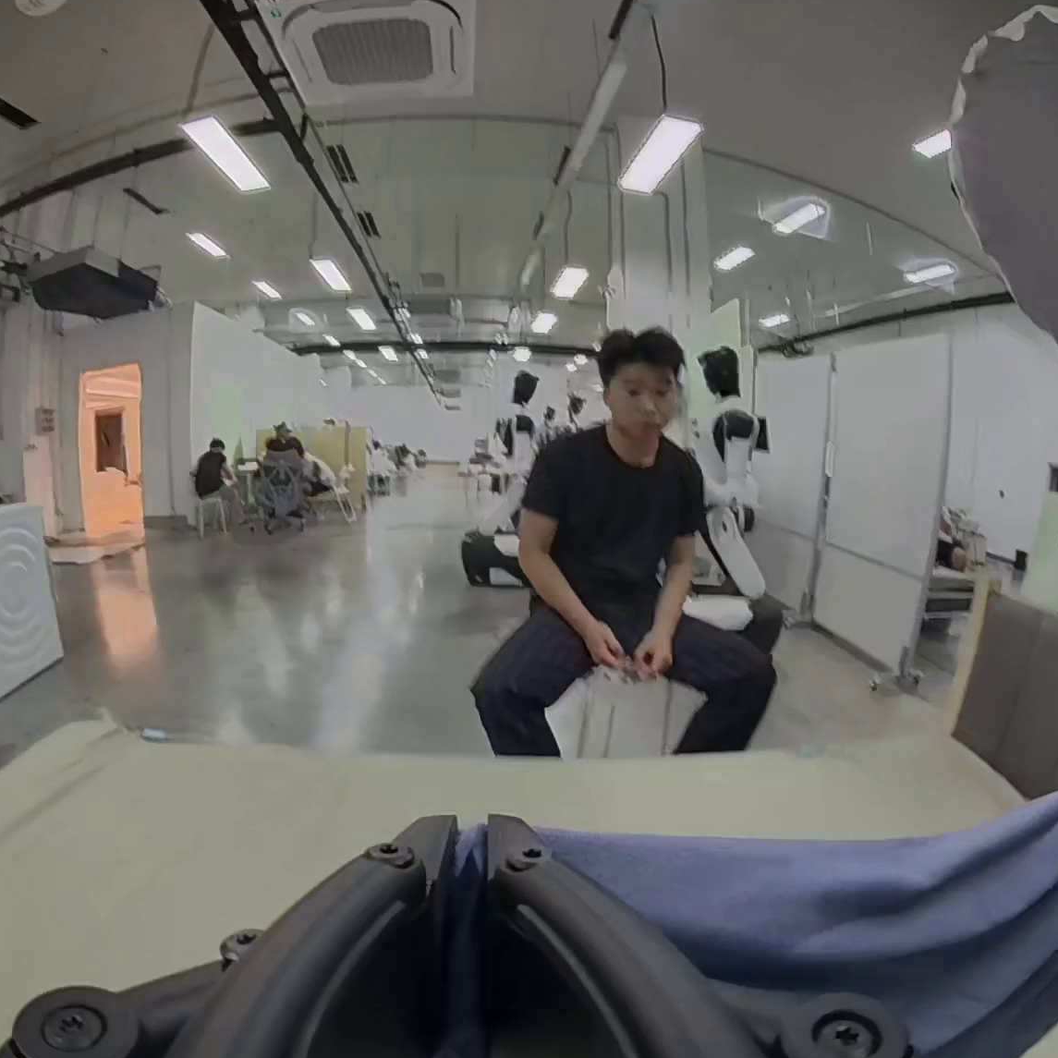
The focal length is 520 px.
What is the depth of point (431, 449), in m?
6.777
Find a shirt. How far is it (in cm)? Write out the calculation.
Position in the image: (621, 518)
Endpoints: (592, 608), (622, 460)
Size in the image = sqrt((622 - 592)**2 + (608 - 460)**2) = 151 px
Real size ~ 37.9 cm
Distance from the camera = focal length * real size / size in the image = 520 * 37.9 / 151 = 130.5 cm
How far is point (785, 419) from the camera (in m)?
3.165
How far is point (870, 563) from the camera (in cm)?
239.1
